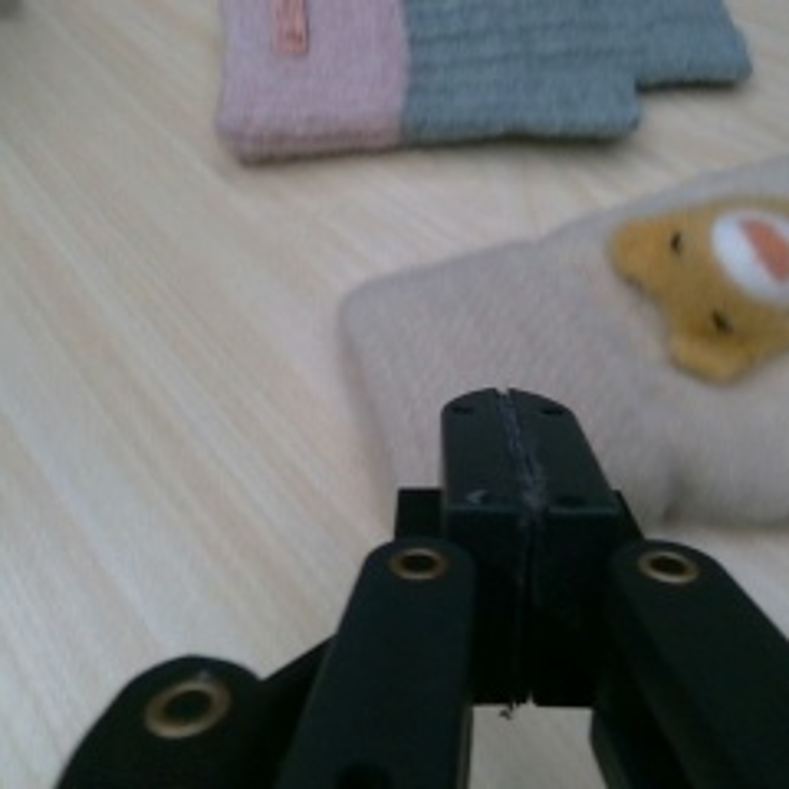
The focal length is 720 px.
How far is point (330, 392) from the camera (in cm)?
16.7
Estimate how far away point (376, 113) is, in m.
0.20
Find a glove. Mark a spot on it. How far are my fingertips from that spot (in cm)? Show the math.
Where the fingertips would meet: pixel (486, 435), depth ≈ 11.2 cm
Glove: pixel (356, 73), depth ≈ 20.1 cm
Forward = object depth − fingertip depth = 20.1 − 11.2 = 8.9 cm
Right of the fingertips ≈ -2.9 cm
Down from the fingertips ≈ -9.7 cm
Straight-line distance = √(forward² + right² + down²) = √(8.9² + (-2.9)² + (-9.7)²) = 13.5 cm
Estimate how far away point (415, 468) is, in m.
0.13
